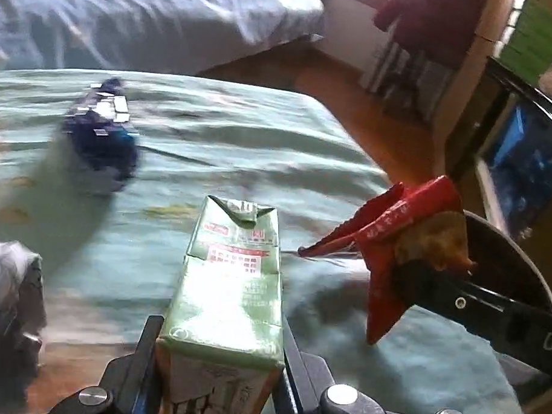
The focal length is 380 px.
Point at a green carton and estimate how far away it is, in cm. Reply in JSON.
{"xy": [219, 352], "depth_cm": 8.4}
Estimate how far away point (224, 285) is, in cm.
10.2
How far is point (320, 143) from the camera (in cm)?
32.5
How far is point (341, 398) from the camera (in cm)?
7.6
